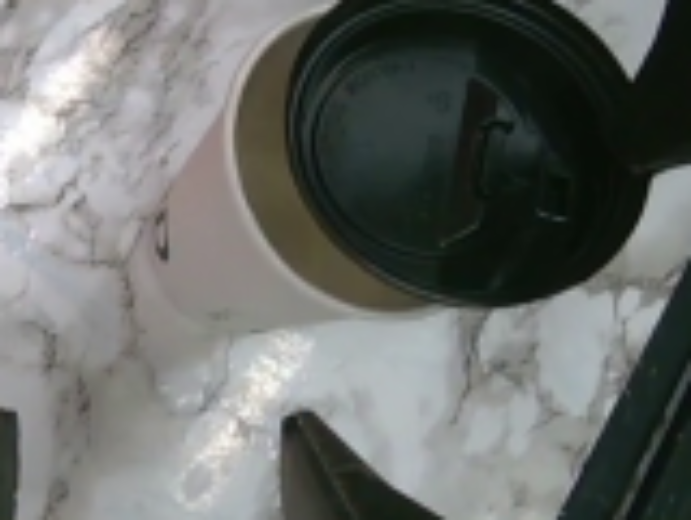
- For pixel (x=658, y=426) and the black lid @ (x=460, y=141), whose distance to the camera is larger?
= pixel (x=658, y=426)
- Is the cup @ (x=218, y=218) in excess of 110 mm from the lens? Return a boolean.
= true
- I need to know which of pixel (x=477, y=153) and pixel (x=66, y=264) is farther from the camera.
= pixel (x=66, y=264)
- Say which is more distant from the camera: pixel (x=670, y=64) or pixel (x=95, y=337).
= pixel (x=95, y=337)
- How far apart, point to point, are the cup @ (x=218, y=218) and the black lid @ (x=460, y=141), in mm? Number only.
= 66
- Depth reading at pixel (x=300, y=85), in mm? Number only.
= 228
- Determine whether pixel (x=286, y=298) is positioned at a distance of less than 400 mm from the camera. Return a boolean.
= true
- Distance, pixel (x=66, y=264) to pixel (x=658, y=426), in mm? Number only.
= 272
